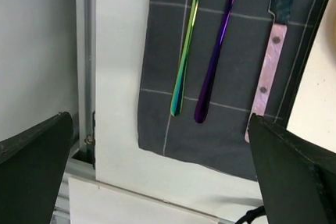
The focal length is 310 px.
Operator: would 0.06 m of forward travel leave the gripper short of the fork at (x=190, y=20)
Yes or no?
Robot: Yes.
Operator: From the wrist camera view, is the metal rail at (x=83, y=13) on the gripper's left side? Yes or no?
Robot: Yes.
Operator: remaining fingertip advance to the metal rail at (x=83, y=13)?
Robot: 195 mm.
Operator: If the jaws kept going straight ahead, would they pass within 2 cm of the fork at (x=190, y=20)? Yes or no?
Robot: No.
